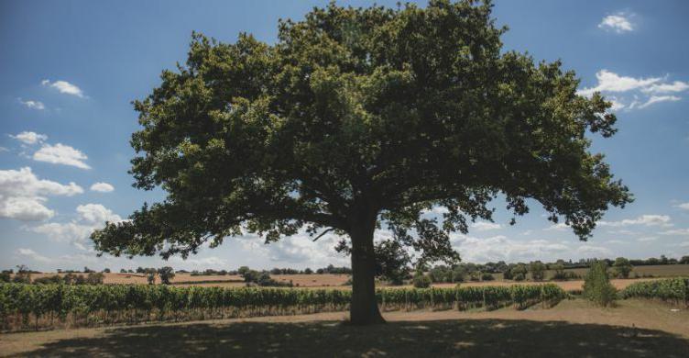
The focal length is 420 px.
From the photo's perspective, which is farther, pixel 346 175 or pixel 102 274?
pixel 102 274

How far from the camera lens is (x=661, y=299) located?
45.7 m

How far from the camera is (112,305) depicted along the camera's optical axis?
37.2 m

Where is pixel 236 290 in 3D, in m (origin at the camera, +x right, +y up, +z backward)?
(-12.63, -13.06, -49.53)

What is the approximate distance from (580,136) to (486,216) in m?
8.29

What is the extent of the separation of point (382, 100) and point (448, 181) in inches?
242

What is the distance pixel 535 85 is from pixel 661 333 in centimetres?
1273

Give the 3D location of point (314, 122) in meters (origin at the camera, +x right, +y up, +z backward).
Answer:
(-1.36, 2.58, -19.30)

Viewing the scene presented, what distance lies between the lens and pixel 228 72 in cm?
2055

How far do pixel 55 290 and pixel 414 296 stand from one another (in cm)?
4659

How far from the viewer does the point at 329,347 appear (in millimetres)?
17406

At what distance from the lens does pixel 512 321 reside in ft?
85.1

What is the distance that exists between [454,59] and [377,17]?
552cm

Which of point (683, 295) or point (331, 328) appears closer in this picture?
point (331, 328)

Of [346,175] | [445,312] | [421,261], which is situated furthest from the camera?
[445,312]

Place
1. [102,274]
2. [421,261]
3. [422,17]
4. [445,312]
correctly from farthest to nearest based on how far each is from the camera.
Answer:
[102,274] > [445,312] > [421,261] > [422,17]

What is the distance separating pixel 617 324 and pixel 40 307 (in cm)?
3839

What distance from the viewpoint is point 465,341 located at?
1803cm

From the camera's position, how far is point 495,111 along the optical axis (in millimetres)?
18469

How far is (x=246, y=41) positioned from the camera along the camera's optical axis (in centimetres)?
2216

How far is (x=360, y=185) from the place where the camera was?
24.2 metres

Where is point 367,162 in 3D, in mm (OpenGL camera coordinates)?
(1199, 870, -21656)

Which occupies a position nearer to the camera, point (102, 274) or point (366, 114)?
point (366, 114)
